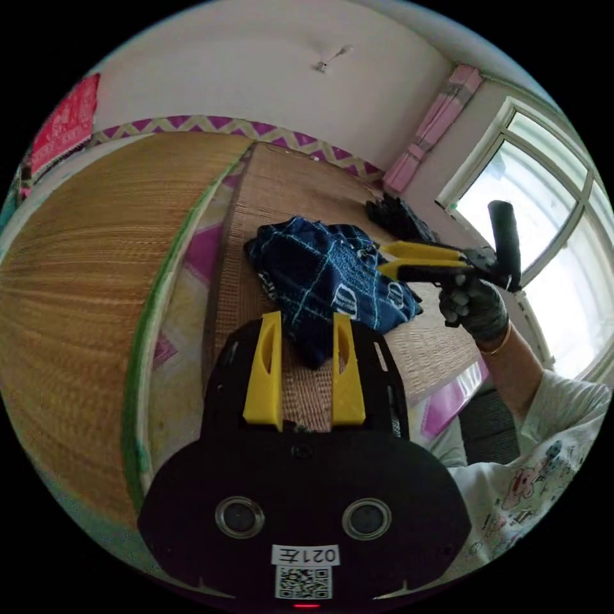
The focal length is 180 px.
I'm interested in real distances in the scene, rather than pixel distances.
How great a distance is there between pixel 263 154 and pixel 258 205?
43.25 inches

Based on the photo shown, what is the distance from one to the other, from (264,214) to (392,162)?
9.392ft

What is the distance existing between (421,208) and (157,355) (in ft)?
9.018

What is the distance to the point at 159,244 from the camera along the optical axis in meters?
0.293

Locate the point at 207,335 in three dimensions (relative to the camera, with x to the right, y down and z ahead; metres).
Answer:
(-0.168, 0.035, 0.266)

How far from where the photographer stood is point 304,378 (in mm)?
295

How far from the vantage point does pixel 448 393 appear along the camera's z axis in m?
0.438

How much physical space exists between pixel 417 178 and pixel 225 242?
2.700 meters

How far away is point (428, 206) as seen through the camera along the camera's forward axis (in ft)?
5.749

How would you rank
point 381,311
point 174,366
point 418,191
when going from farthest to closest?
point 418,191
point 381,311
point 174,366

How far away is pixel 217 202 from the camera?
0.485 m

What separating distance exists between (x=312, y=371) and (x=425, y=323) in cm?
49.2

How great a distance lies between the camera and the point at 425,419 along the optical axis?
353mm

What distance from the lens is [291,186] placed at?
0.787 meters

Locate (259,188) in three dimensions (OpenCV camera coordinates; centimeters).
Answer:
(-21.3, -52.4, 63.0)

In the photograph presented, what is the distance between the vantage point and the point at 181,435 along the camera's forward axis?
17.9 cm

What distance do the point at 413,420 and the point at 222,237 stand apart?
25.34 inches

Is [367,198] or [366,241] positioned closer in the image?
[366,241]

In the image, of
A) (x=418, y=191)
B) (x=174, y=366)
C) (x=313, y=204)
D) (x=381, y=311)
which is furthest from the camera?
(x=418, y=191)

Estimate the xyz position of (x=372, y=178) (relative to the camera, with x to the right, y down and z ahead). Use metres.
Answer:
(0.960, -2.075, 2.213)

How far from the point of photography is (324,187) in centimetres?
99.9

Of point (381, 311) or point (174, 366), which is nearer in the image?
point (174, 366)

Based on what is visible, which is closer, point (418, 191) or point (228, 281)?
point (228, 281)
